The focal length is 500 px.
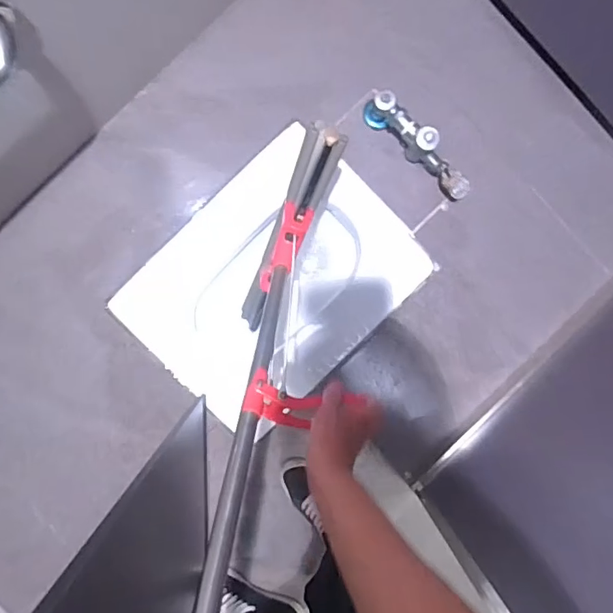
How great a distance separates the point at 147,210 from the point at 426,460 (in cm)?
77.2

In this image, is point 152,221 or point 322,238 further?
point 322,238

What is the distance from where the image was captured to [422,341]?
41.18 inches

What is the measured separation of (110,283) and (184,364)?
22.6 centimetres

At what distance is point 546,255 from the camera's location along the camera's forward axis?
104.0 centimetres

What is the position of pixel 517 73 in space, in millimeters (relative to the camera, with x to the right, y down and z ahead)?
(431, -477, 1024)

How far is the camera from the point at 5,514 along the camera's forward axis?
1006mm

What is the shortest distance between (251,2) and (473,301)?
2.475ft

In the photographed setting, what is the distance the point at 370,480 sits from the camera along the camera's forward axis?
3.351 ft

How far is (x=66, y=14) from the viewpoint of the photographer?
2.807 feet

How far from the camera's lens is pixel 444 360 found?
104.6cm

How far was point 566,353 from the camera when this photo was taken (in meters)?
0.95

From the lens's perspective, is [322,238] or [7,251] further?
[322,238]

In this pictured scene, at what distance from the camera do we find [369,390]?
105.5 cm

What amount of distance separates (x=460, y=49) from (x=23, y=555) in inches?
53.32

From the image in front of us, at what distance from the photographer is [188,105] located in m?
1.01

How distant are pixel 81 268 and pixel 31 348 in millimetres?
195

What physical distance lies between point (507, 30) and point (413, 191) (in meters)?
0.38

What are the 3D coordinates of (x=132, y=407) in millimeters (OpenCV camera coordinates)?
(-355, 206, 1018)

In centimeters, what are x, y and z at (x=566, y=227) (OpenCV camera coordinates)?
(53.8, -16.3, 103.8)
